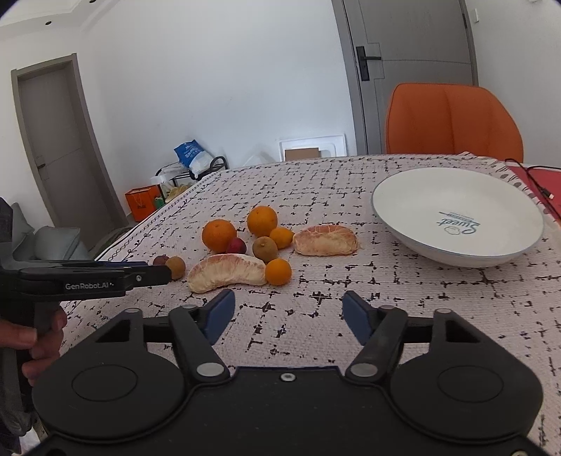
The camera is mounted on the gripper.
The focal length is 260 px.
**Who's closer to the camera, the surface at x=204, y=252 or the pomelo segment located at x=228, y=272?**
The pomelo segment located at x=228, y=272.

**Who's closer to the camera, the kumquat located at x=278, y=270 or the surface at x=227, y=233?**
The kumquat located at x=278, y=270.

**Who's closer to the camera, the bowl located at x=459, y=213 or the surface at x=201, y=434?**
The surface at x=201, y=434.

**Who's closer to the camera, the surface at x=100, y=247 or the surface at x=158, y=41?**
The surface at x=158, y=41.

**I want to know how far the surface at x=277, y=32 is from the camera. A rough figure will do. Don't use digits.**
One hundred thirty-seven centimetres.

